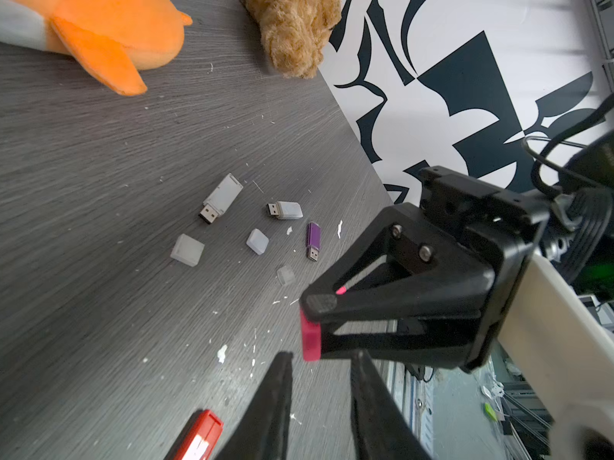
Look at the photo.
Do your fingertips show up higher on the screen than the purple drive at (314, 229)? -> No.
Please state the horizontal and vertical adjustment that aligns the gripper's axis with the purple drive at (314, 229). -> Go 0.4 cm left and 6.7 cm down.
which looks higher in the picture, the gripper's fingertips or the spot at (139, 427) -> The gripper's fingertips are higher in the picture.
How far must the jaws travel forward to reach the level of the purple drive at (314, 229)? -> Around 22.3 cm to go.
